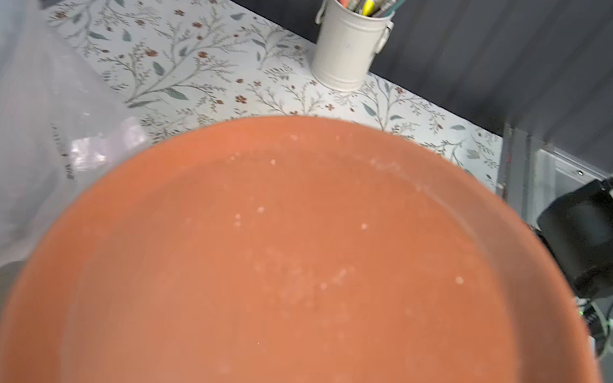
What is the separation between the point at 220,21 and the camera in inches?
24.53

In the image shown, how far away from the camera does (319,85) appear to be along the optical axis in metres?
0.586

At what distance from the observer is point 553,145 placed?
2.120ft

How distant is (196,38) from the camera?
1.902 feet

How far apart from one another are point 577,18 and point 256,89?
1.473 feet

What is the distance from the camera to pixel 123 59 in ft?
1.670

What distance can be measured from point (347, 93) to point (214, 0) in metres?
0.297

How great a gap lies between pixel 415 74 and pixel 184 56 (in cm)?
39.0

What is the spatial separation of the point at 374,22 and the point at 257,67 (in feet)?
0.600

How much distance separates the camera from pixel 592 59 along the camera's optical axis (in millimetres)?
551

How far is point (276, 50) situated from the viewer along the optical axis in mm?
612

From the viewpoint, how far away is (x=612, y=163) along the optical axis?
62.8 cm

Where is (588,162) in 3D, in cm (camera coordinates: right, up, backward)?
(47.0, 4.3, -64.2)

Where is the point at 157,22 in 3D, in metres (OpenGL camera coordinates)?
(-0.241, 0.251, -0.577)

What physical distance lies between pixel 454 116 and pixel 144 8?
1.775 feet

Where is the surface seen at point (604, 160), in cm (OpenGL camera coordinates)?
(48.7, 4.5, -63.2)

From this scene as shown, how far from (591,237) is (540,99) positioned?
0.354 metres

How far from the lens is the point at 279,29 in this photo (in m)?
0.654
